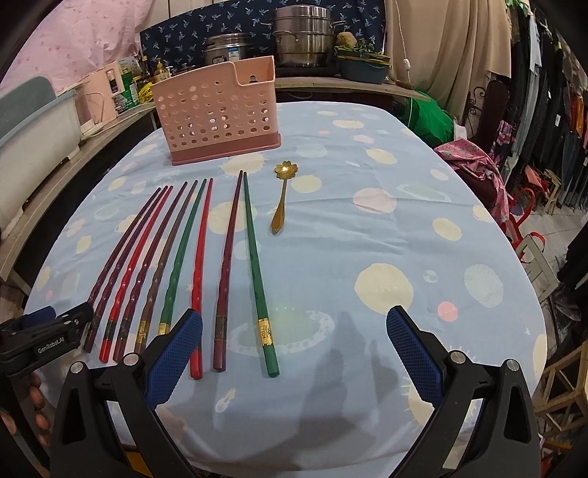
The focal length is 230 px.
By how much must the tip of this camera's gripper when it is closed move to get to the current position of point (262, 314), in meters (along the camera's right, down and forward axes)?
(-0.024, 0.011, 0.025)

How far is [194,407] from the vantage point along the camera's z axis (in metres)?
0.110

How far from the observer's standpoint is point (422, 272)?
17.1 centimetres

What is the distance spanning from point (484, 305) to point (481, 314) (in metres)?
0.011

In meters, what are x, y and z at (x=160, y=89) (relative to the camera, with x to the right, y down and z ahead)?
(-0.195, -0.227, 0.226)

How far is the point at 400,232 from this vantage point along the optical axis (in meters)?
0.200

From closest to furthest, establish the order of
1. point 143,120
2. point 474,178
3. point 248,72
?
point 248,72 → point 143,120 → point 474,178

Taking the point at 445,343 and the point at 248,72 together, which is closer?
the point at 445,343

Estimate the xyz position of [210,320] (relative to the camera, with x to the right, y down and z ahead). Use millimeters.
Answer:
(-63, 54, 154)

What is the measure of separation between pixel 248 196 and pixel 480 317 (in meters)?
0.259

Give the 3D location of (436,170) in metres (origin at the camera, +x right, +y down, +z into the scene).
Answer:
(0.212, -0.115, 0.281)

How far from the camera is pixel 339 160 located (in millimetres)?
290

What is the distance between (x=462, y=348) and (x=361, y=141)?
325 millimetres

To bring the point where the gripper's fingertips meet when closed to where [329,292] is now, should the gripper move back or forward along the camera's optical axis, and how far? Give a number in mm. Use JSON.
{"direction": "forward", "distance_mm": 37}

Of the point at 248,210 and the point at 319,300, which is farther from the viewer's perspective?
the point at 248,210

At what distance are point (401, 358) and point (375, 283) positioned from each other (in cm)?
8.1

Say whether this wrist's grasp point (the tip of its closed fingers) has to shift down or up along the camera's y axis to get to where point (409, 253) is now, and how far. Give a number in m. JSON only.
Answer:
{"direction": "up", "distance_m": 0.031}

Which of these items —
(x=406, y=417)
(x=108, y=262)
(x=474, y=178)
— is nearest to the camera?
(x=406, y=417)

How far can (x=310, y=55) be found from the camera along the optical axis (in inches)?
28.62

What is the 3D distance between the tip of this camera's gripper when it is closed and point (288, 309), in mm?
32

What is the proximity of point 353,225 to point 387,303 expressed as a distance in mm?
83

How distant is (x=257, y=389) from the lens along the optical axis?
12.2cm

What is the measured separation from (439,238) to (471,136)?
139.1 cm

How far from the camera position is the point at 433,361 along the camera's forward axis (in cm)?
6.5

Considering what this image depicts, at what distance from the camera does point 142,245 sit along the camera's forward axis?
0.207 m

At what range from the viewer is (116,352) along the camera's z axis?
0.129 meters

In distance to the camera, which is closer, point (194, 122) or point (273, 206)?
point (273, 206)
